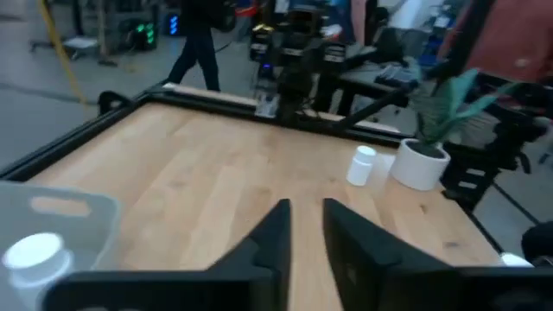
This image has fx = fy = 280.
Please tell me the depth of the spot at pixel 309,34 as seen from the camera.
20.2 in.

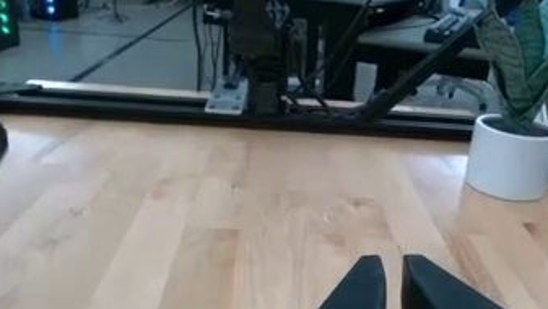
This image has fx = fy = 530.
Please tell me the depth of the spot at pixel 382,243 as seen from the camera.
18.7 in.

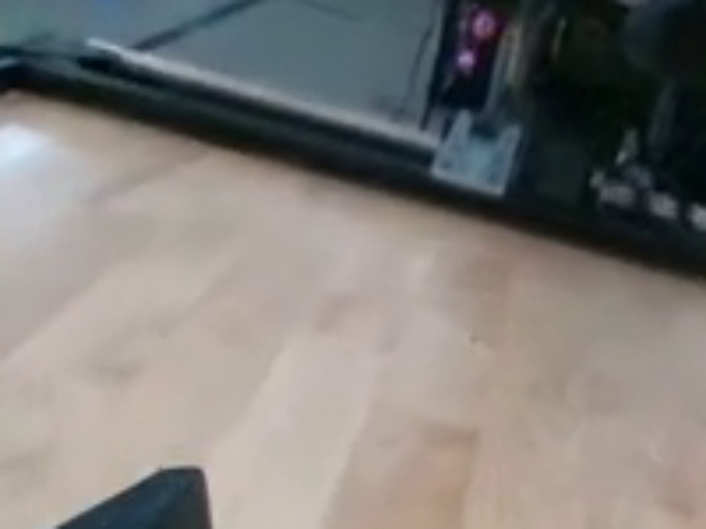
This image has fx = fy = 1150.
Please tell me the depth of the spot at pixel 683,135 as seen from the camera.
49.6 in.

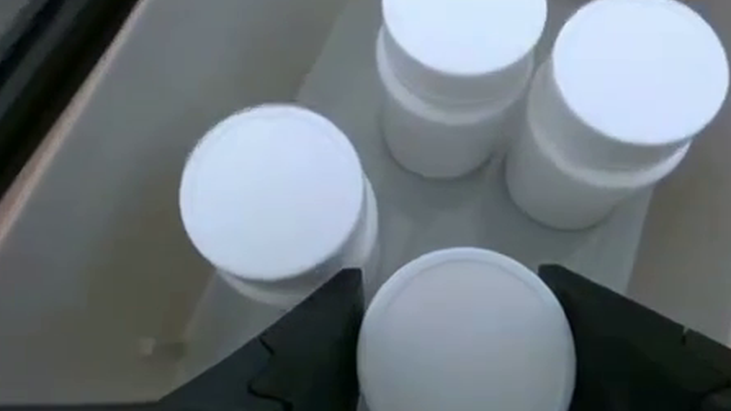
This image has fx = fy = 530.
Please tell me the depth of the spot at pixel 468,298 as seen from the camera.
3.5 in.

